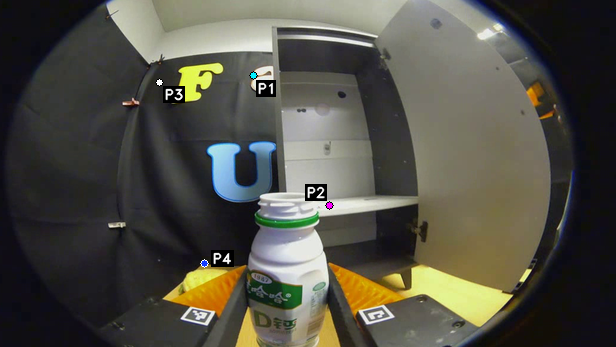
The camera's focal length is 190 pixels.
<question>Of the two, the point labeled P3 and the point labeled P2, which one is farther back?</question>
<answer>The point labeled P3.</answer>
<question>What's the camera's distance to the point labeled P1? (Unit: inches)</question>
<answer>35.8 inches.</answer>
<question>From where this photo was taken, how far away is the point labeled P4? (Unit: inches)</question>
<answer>27.8 inches.</answer>
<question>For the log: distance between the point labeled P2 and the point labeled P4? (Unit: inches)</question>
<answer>27.8 inches.</answer>
